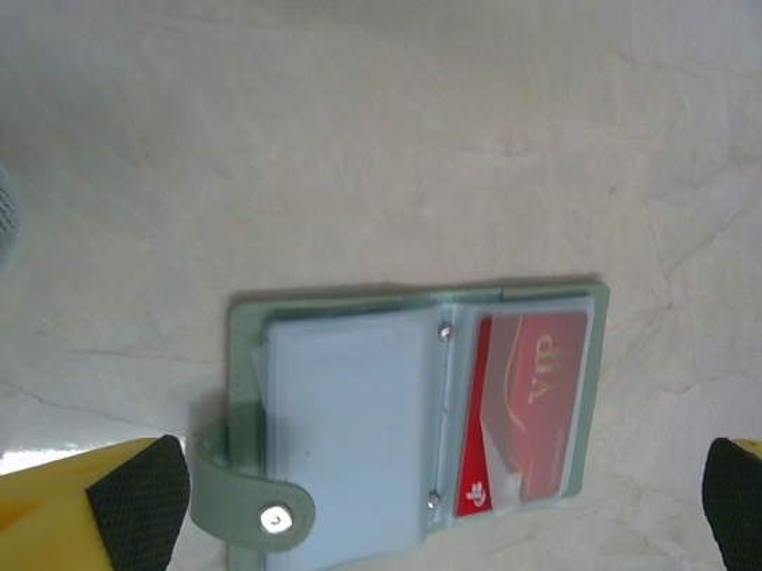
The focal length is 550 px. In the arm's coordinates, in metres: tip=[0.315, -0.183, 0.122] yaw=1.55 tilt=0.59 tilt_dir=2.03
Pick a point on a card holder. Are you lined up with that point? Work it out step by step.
Card holder: at (242, 497)
Where the gripper would land: (287, 319)
Error right in the image ≈ -0.021 m
Error up in the image ≈ -0.045 m
Image right, in the arm's axes = (cos(yaw), sin(yaw)) = (cos(1.55), sin(1.55)) = (0.021, 1.000)
Image up, in the arm's axes = (-sin(yaw), cos(yaw)) = (-1.000, 0.021)
Move = error right × image right + error up × image up = -0.021 × (0.021, 1.000) + (-0.045) × (-1.000, 0.021) = (0.045, -0.022) m
New position = tip + move = (0.315, -0.183) + (0.045, -0.022) = (0.360, -0.205) m
Distance to move = √(0.045² + (-0.022)²) = 0.050 m
Lined up (within 0.02 m)? 0.050 ≥ 0.02, so no
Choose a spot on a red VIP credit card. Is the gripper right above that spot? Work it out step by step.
Red VIP credit card: at (528, 359)
Where the gripper would land: (287, 319)
Error right in the image ≈ 0.094 m
Error up in the image ≈ -0.031 m
Image right, in the arm's axes = (cos(yaw), sin(yaw)) = (cos(1.55), sin(1.55)) = (0.021, 1.000)
Image up, in the arm's axes = (-sin(yaw), cos(yaw)) = (-1.000, 0.021)
Move = error right × image right + error up × image up = 0.094 × (0.021, 1.000) + (-0.031) × (-1.000, 0.021) = (0.033, 0.093) m
New position = tip + move = (0.315, -0.183) + (0.033, 0.093) = (0.348, -0.090) m
Distance to move = √(0.033² + 0.093²) = 0.099 m
Lined up (within 0.02 m)? 0.099 ≥ 0.02, so no
